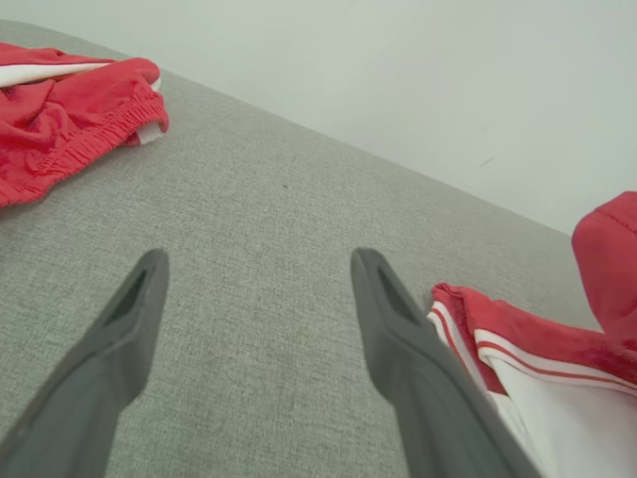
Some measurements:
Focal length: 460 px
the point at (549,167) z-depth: 67.1 cm
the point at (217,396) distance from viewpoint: 16.9 cm
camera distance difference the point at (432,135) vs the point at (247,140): 30.1 cm
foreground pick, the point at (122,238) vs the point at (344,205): the point at (122,238)
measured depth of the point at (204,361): 17.6 cm
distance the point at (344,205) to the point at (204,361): 16.7 cm
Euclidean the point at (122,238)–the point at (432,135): 51.3 cm
